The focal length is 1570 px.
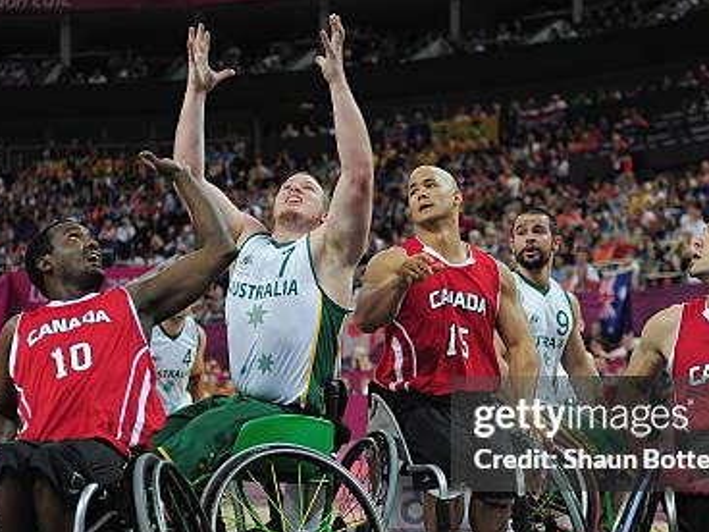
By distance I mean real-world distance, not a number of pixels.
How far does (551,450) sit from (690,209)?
15.1m

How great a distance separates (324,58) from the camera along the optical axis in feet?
22.1

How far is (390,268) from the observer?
7.10m

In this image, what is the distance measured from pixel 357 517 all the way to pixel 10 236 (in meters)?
26.9

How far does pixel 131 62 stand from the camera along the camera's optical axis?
38969 millimetres

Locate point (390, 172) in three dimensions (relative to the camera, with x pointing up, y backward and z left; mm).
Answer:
(1838, -31027, -701)

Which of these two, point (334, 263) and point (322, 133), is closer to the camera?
point (334, 263)

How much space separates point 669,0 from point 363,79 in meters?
6.97

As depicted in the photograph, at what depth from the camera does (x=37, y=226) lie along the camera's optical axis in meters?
32.9

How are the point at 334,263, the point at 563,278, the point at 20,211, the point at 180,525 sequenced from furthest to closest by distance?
the point at 20,211 > the point at 563,278 > the point at 334,263 > the point at 180,525

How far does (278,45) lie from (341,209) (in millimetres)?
32689

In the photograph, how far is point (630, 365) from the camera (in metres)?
6.38

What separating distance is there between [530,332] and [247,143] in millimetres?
29947

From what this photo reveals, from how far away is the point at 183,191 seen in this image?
5.82 meters

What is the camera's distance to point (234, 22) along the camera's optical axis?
4004cm

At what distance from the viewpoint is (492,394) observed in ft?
23.9

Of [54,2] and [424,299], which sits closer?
[424,299]

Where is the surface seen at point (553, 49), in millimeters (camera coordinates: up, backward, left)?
(4545, -33143, -4182)

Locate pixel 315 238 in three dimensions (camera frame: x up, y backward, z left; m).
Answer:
(0.12, -6.84, 0.17)

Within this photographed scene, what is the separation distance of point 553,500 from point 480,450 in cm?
69

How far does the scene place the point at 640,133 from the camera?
2744 centimetres

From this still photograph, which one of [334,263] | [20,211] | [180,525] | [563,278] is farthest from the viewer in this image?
[20,211]
